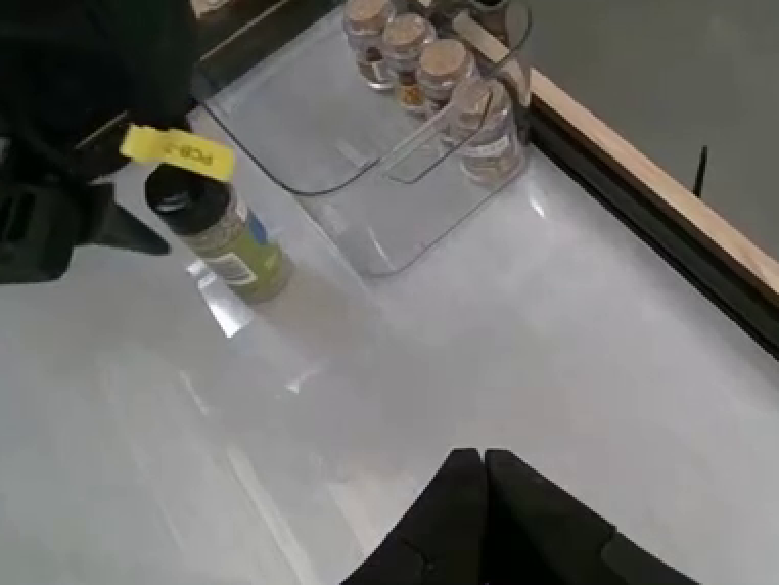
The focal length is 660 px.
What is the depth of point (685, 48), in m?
1.539
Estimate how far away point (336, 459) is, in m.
0.400
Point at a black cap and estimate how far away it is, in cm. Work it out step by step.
Pixel: (189, 197)
Endpoints: (145, 189), (221, 215)
Size in the image = √((221 − 145)² + (215 − 189)²) = 80 px
Actual size ≈ 4.4 cm
Distance from the camera = focal length × actual size / size in the image = 660 × 4.4 / 80 = 36.3 cm
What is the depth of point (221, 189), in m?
0.378
